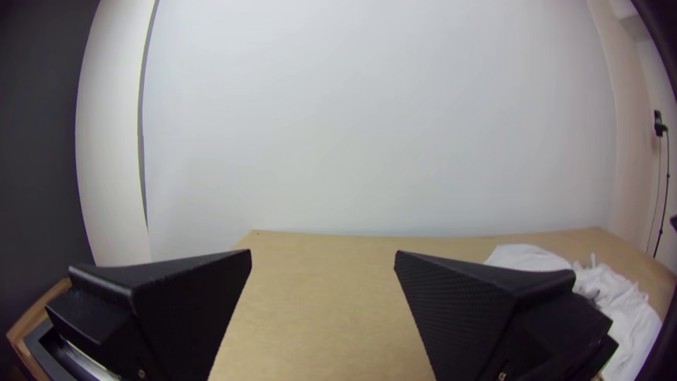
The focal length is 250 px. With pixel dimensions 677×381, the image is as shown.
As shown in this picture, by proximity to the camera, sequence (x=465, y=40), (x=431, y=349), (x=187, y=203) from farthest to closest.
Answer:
(x=187, y=203) > (x=465, y=40) > (x=431, y=349)

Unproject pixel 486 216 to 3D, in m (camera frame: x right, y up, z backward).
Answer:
(0.436, -0.064, -0.546)

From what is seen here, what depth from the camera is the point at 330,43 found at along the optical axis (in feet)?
1.639

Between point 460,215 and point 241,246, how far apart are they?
1.752 ft

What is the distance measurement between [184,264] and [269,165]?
0.518 m

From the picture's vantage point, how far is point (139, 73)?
1.819 ft

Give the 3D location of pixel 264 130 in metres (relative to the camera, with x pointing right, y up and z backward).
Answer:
(-0.139, 0.147, -0.554)

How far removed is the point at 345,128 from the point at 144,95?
63.0 cm

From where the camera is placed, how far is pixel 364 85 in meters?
0.514

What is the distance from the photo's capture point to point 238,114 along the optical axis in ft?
1.811

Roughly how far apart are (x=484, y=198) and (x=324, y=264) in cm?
44.9

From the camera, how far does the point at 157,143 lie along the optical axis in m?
0.588

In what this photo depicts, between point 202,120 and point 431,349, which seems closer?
point 431,349

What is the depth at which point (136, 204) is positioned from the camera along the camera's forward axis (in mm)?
635

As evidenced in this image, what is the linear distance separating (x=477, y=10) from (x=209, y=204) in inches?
36.61

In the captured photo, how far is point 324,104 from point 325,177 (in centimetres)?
16.8

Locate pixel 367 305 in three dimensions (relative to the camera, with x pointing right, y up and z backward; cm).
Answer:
(6.1, -15.5, -30.6)

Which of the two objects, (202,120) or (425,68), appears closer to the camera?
(425,68)

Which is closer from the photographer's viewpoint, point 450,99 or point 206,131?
point 450,99

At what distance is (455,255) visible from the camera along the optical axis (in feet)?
1.449

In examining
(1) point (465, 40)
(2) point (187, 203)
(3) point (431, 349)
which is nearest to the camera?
(3) point (431, 349)

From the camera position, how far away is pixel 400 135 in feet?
1.738

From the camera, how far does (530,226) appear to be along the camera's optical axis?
1.751 feet
